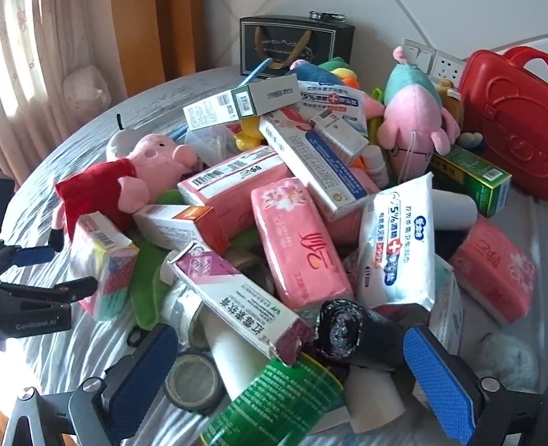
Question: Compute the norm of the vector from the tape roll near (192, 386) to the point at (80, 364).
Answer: Roughly 13.1 cm.

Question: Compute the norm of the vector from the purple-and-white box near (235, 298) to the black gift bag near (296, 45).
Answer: Roughly 60.6 cm.

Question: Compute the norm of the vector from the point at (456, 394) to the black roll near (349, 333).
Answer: Roughly 7.6 cm.

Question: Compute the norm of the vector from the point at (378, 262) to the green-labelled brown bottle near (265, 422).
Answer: Roughly 14.2 cm.

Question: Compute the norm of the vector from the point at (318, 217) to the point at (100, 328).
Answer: Roughly 25.0 cm.

